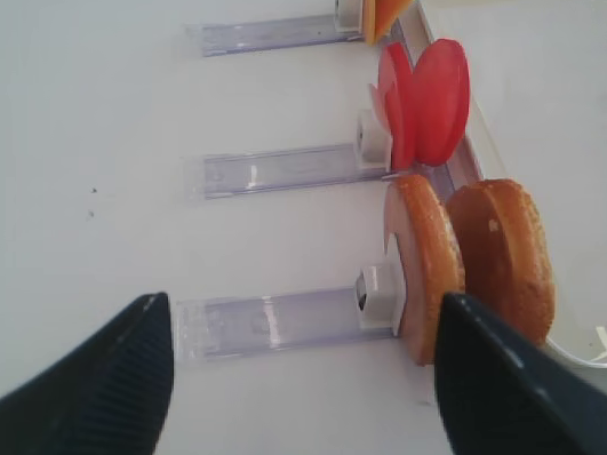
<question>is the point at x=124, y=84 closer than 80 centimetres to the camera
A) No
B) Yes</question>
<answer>B)</answer>
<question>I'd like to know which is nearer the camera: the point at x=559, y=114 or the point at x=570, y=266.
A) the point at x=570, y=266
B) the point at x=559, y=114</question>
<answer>A)</answer>
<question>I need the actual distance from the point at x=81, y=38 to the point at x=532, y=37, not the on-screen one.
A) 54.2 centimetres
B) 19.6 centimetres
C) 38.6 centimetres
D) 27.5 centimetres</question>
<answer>C)</answer>
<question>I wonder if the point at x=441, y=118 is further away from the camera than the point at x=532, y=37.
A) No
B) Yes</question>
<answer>A)</answer>
